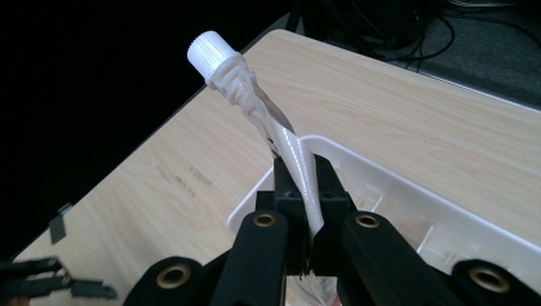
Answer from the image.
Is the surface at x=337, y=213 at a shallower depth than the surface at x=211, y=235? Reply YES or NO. YES.
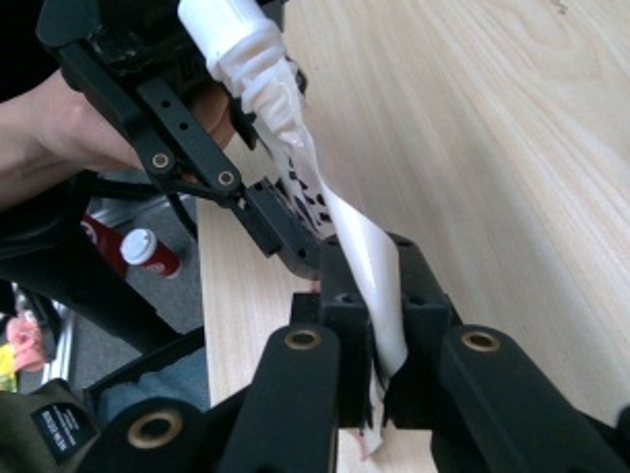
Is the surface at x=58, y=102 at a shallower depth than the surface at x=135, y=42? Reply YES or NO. NO.
